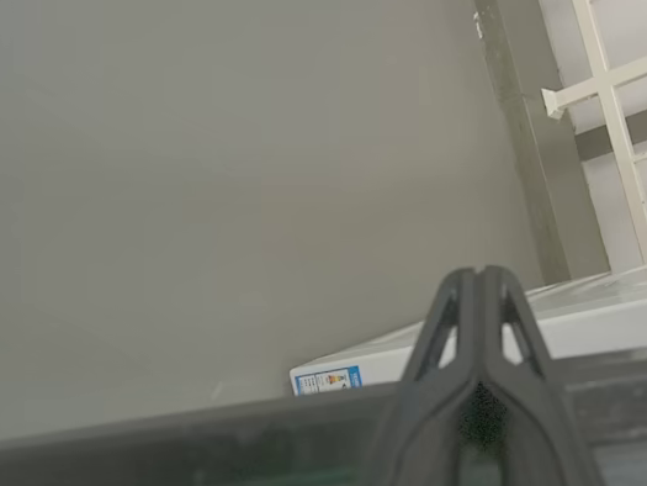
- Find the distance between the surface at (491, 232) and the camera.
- ~132.4 cm
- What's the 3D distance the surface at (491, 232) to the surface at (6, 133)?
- ~95.5 cm
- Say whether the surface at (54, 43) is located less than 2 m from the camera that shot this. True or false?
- True
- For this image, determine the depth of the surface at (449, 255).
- ~117.3 cm
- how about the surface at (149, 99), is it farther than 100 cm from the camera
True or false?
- False
